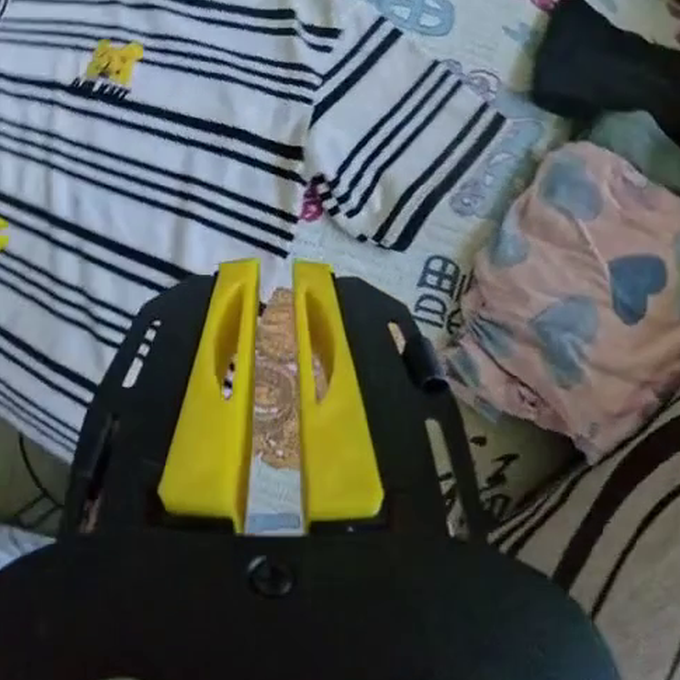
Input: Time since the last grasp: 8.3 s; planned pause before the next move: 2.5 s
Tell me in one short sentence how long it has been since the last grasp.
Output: It has been 8.3 s since the last grasp.
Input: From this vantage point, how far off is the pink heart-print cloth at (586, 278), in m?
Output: 0.261 m
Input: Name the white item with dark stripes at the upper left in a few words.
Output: A striped short-sleeved shirt
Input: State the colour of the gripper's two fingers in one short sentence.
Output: The gripper's two fingers are yellow.
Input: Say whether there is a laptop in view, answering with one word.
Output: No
